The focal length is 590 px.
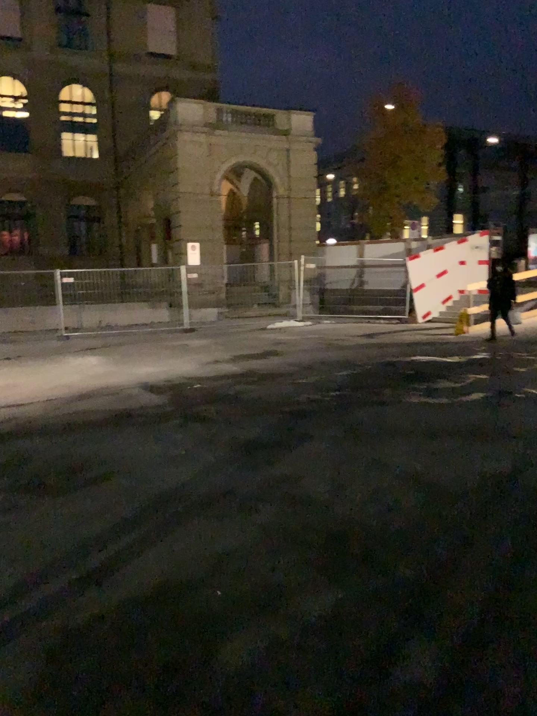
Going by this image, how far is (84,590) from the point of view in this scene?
291 cm

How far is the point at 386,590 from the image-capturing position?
278 cm

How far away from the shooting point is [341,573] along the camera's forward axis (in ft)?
9.70

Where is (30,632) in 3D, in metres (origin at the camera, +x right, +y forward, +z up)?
(-1.03, 2.58, -1.22)

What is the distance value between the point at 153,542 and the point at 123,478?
3.87 feet

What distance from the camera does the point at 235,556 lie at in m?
3.19

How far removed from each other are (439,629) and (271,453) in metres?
2.59

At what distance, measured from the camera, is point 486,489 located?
12.9 feet

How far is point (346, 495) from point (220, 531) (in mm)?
933

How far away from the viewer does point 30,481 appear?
4480mm

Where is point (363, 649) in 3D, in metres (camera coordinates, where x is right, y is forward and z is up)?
(0.38, 2.34, -1.17)

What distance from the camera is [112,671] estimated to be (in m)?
2.30

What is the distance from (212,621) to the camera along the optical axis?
2602 mm

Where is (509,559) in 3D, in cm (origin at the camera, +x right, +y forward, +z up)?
(122, 301, -106)

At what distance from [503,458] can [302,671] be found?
280 centimetres

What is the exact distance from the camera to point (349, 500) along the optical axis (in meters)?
3.88
